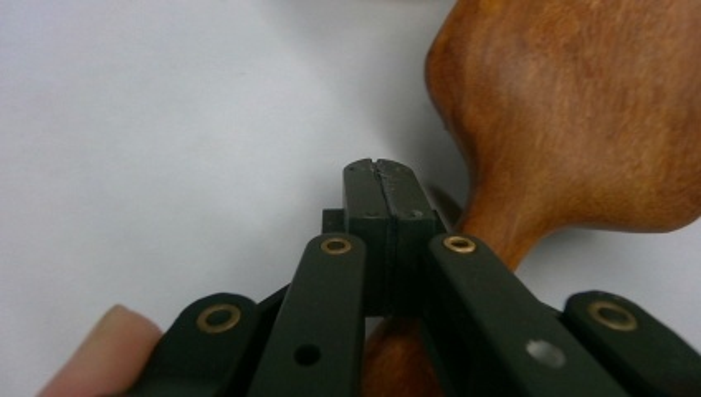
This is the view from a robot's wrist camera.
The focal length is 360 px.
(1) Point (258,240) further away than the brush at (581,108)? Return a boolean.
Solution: True
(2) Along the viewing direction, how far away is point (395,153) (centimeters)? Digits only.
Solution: 12.1
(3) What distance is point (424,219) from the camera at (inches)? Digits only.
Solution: 3.2
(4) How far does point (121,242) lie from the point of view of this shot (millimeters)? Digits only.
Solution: 105
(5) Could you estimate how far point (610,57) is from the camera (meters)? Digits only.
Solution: 0.078
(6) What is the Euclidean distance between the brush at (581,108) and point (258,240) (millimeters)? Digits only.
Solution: 90
